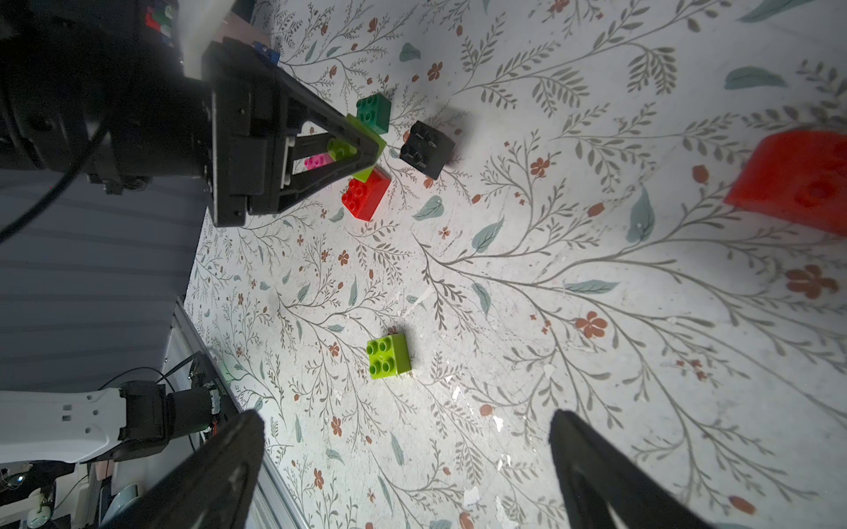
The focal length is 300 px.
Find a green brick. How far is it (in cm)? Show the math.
Location: (386, 349)
Opposite edges: (369, 359), (407, 352)
Apparent span = sqrt((407 - 369)**2 + (359 - 352)**2) = 39 px
Actual span ~ 3.6 cm
Depth = focal length * actual span / apparent span = 300 * 3.6 / 39 = 27.7 cm
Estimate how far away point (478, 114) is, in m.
0.252
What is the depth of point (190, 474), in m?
0.068
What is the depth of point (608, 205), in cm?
18.9
